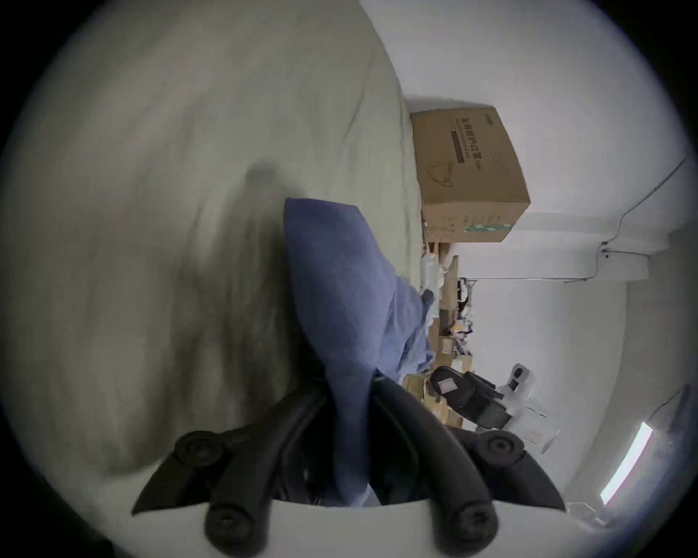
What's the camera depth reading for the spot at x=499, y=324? roughly 249 cm
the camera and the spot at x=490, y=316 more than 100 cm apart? yes
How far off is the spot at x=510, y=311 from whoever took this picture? roughly 245 cm
